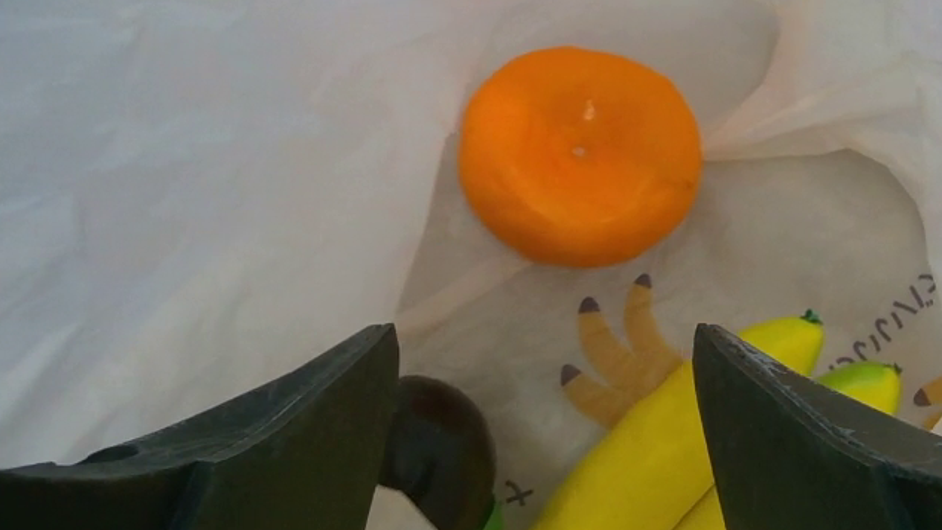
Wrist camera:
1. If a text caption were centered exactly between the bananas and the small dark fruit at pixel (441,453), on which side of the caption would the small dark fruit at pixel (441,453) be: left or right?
Left.
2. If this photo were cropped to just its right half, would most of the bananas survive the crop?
Yes.
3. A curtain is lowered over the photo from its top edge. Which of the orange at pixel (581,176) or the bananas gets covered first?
The orange.
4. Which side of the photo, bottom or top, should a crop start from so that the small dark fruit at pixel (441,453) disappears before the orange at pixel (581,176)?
Bottom.
